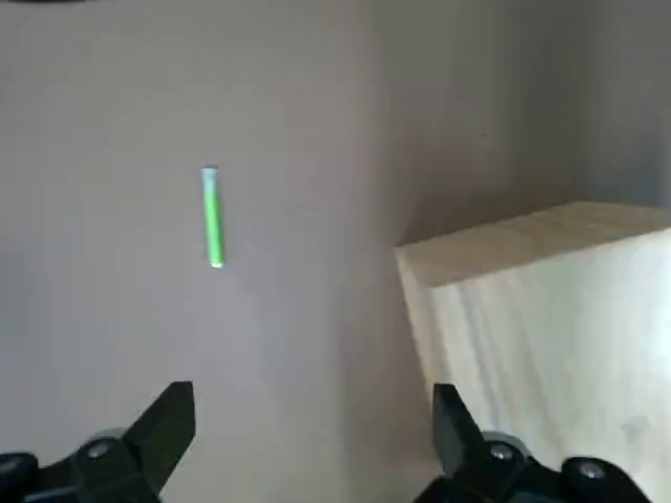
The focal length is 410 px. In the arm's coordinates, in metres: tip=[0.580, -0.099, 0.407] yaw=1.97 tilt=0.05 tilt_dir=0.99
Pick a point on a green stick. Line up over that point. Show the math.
Green stick: at (212, 219)
Where the gripper would land: (328, 245)
Offset right in the image ≈ -0.155 m
Offset up in the image ≈ 0.037 m
Image right, in the arm's axes = (cos(yaw), sin(yaw)) = (cos(1.97), sin(1.97)) = (-0.389, 0.921)
Image up, in the arm's axes = (-sin(yaw), cos(yaw)) = (-0.921, -0.389)
Move = offset right · image right + offset up · image up = -0.155 · (-0.389, 0.921) + 0.037 · (-0.921, -0.389) = (0.026, -0.157) m
Target = tip + move = (0.580, -0.099) + (0.026, -0.157) = (0.606, -0.256) m
Length of the move = √(0.026² + (-0.157)²) = 0.159 m
Already lined up (within 0.02 m)? 0.159 ≥ 0.02, so no
